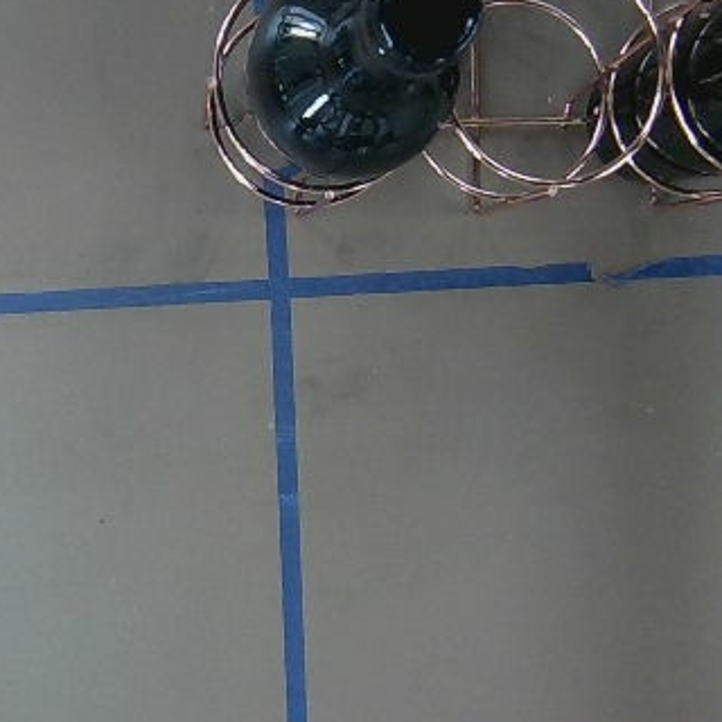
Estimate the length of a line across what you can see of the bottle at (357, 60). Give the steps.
Physical span: about 6.8 cm
Edge pixels: (255, 28), (453, 90)
Apparent span = sqrt((453 - 255)^2 + (90 - 28)^2) = 207 px
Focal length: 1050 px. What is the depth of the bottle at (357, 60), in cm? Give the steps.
Distance from the camera = focal length * physical span / apparent span = 1050 * 6.8 / 207 = 34.5 cm
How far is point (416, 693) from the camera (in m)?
0.529
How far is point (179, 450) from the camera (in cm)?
51.7
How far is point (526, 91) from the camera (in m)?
0.510
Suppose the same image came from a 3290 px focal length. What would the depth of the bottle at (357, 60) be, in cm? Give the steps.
Distance from the camera = focal length * physical span / apparent span = 3290 * 6.8 / 207 = 108.1 cm
